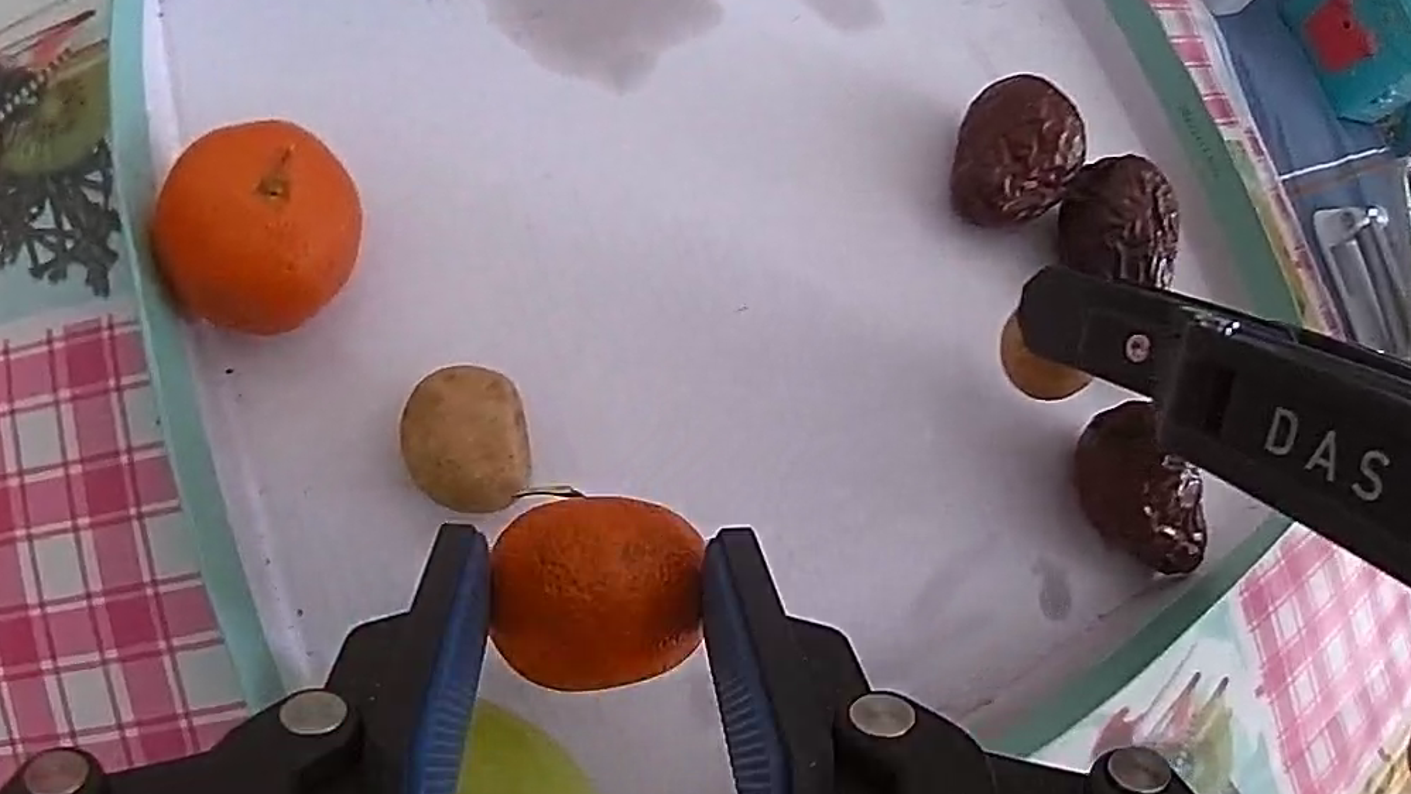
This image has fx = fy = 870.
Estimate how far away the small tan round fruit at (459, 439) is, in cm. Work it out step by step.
Real span ≈ 2.2 cm
Endpoints: (400, 439), (527, 439)
Apparent span = 527 - 400 = 127 px
Distance from the camera = focal length · real span / apparent span = 870 · 2.2 / 127 = 15.1 cm
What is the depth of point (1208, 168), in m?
0.225
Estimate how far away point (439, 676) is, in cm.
8.7
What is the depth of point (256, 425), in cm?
15.8
